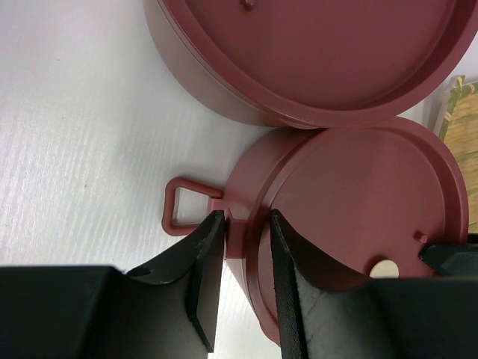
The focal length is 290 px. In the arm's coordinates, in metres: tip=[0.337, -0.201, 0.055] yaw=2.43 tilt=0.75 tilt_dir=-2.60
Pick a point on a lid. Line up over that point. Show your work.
Lid: at (337, 63)
Going straight down, the gripper lands at: (244, 217)
Error right in the picture ≈ 0.031 m
Error up in the picture ≈ 0.070 m
Picture right, in the arm's axes = (cos(yaw), sin(yaw)) = (cos(2.43), sin(2.43)) = (-0.757, 0.653)
Picture up, in the arm's axes = (-sin(yaw), cos(yaw)) = (-0.653, -0.757)
Move = error right * picture right + error up * picture up = 0.031 * (-0.757, 0.653) + 0.070 * (-0.653, -0.757) = (-0.069, -0.033) m
Goal = tip + move = (0.337, -0.201) + (-0.069, -0.033) = (0.268, -0.234) m
Length of the move = sqrt((-0.069)^2 + (-0.033)^2) = 0.076 m
Lined up already (within 0.02 m)? 0.076 >= 0.02, so no
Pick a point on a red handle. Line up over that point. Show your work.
Red handle: at (172, 228)
Going straight down, the gripper lands at: (244, 217)
Error right in the picture ≈ -0.035 m
Error up in the picture ≈ -0.017 m
Picture right, in the arm's axes = (cos(yaw), sin(yaw)) = (cos(2.43), sin(2.43)) = (-0.757, 0.653)
Picture up, in the arm's axes = (-sin(yaw), cos(yaw)) = (-0.653, -0.757)
Move = error right * picture right + error up * picture up = -0.035 * (-0.757, 0.653) + (-0.017) * (-0.653, -0.757) = (0.038, -0.010) m
Goal = tip + move = (0.337, -0.201) + (0.038, -0.010) = (0.375, -0.211) m
Length of the move = sqrt(0.038^2 + (-0.010)^2) = 0.039 m
Lined up already (within 0.02 m)? 0.039 >= 0.02, so no
